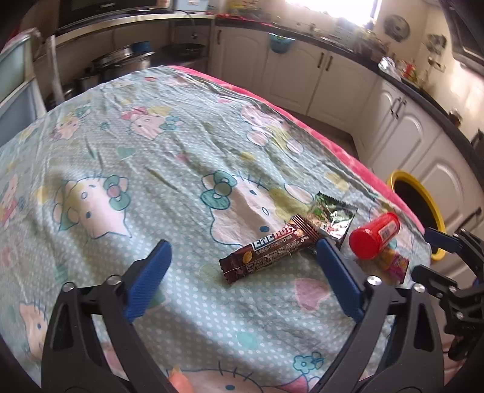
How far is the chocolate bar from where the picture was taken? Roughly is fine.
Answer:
about 5 inches
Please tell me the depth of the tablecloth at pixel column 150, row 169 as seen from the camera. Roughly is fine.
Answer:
about 7 inches
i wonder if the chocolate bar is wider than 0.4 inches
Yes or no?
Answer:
yes
